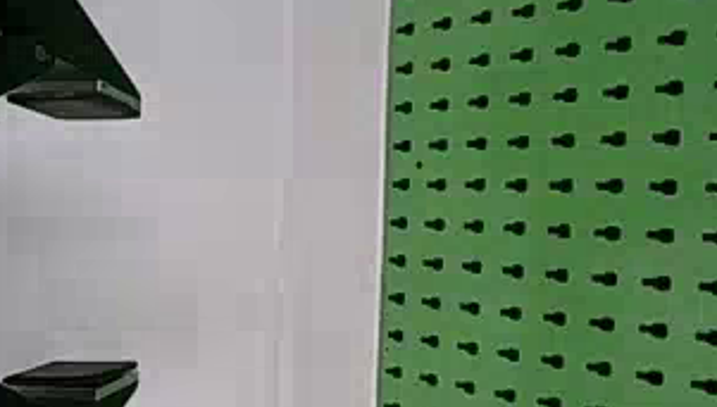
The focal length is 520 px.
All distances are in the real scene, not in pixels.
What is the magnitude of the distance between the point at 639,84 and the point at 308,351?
44.9 cm

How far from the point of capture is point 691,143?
20.25 inches

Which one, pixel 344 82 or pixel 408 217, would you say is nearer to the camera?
pixel 344 82

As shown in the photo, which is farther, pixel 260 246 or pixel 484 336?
pixel 484 336

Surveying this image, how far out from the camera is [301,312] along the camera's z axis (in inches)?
21.15

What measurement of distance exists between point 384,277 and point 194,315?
31.3 cm

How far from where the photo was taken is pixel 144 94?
0.37 m

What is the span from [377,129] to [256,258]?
27.2 cm

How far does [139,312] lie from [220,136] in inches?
6.16

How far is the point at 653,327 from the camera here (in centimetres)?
52.6

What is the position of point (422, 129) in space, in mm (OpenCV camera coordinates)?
(81, -93, 659)

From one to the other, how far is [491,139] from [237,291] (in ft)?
1.14

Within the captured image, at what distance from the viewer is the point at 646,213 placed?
1.740ft

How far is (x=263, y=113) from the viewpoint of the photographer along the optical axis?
47.9 cm

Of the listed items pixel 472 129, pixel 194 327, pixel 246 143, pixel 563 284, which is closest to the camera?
pixel 194 327

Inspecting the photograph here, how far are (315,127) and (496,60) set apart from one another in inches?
9.27

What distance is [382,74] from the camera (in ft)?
2.25

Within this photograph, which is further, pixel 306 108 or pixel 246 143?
pixel 306 108

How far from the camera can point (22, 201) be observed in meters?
0.30

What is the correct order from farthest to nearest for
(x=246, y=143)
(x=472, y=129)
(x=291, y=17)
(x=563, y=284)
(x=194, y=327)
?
(x=472, y=129), (x=563, y=284), (x=291, y=17), (x=246, y=143), (x=194, y=327)

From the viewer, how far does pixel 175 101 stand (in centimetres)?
39.5

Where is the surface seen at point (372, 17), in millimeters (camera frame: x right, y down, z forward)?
(18, -234, 667)

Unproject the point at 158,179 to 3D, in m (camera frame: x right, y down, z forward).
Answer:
(-0.148, -0.017, 0.383)
